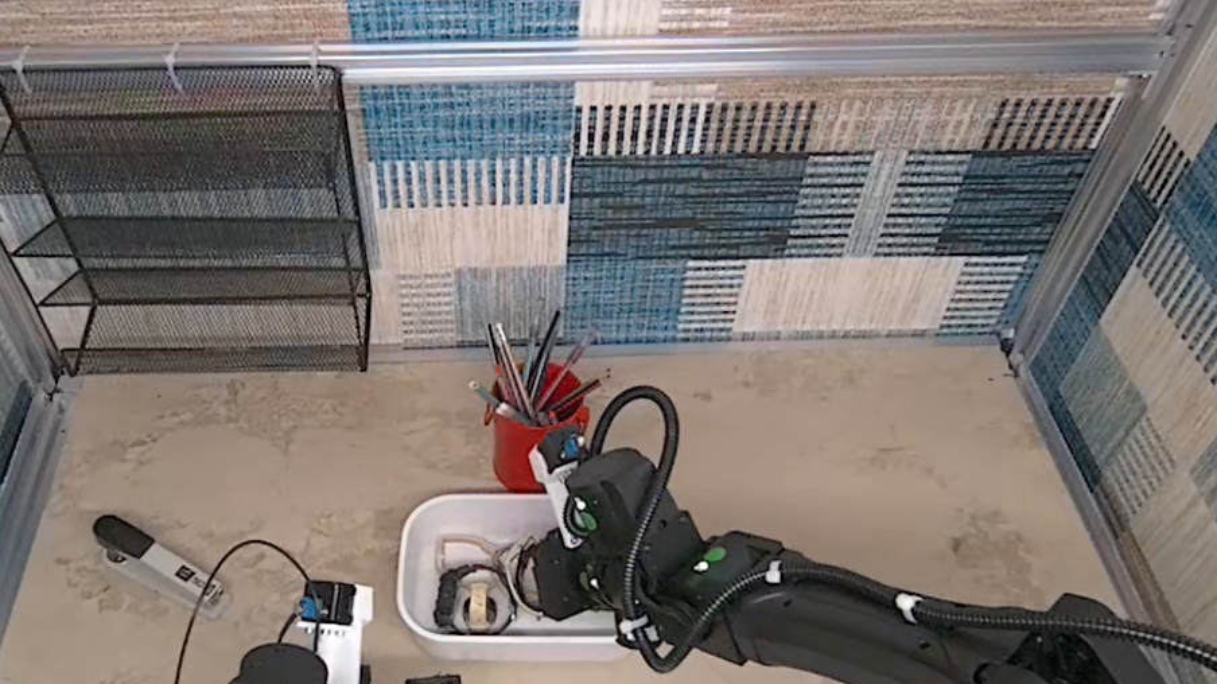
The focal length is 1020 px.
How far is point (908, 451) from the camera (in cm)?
113.5
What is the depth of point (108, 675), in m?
0.97
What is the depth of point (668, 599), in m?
0.69
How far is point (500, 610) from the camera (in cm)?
99.6
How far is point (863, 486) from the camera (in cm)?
111.7
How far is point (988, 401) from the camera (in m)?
1.19
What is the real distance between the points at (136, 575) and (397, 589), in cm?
27.7
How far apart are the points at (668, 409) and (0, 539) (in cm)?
79.3
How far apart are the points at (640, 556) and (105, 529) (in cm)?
57.7
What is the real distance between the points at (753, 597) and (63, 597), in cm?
72.1
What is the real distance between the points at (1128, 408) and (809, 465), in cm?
33.0
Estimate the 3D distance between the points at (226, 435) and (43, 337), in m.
0.22
